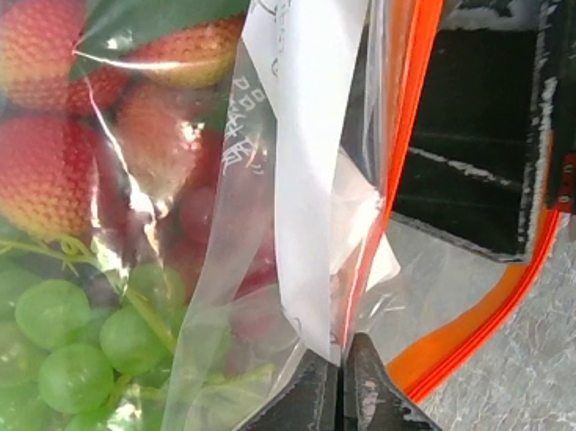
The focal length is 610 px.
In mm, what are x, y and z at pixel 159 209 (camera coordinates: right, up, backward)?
(-36, 1, -181)

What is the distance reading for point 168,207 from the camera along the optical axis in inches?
7.09

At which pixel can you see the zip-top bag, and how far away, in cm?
(154,206), 18.1 cm

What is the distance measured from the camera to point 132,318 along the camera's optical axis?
0.182 m

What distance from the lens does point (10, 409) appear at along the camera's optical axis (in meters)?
0.190

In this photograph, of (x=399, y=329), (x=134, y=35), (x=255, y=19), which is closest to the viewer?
(x=255, y=19)

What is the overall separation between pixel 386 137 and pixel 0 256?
133mm

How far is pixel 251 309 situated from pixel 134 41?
0.265ft

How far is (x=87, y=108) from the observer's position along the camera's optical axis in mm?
181

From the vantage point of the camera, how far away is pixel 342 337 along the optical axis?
0.117 metres

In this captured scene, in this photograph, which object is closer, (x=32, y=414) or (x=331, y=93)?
(x=331, y=93)

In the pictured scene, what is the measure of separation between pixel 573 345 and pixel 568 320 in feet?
0.040

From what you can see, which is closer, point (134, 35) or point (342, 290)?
point (342, 290)

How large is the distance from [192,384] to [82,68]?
0.302 ft

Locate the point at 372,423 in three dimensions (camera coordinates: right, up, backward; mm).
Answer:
(12, -31, -87)

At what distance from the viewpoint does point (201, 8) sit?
173mm

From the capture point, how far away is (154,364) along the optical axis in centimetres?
18.0

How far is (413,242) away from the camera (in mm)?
275
